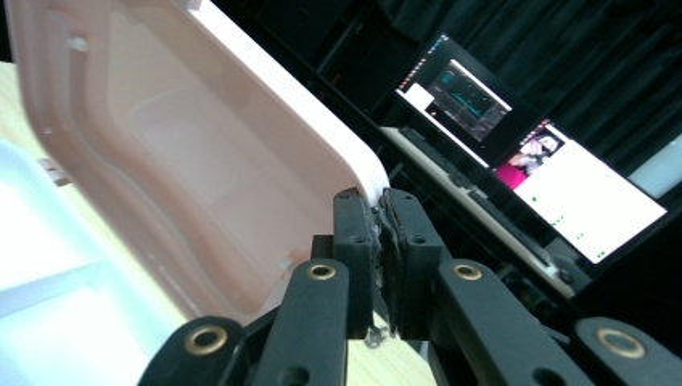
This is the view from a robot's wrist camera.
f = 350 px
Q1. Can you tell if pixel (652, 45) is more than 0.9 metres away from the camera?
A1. yes

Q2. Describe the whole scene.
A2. A black two-fingered gripper is closed on the rim of a translucent pinkish lid above a light wooden surface. A pale container with a divider sits at the left. Behind, two lit monitors stand on a desk in front of dark curtains.

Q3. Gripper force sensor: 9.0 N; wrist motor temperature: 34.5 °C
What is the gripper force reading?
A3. 9.0 N

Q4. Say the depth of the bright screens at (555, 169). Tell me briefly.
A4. 1.70 metres or so.

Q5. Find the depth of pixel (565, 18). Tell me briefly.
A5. Close to 1.78 metres.

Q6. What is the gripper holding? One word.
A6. Lid

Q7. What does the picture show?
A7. A black robot gripper holds the edge of a pinkish plastic lid beside an open container, with two monitors in the background.

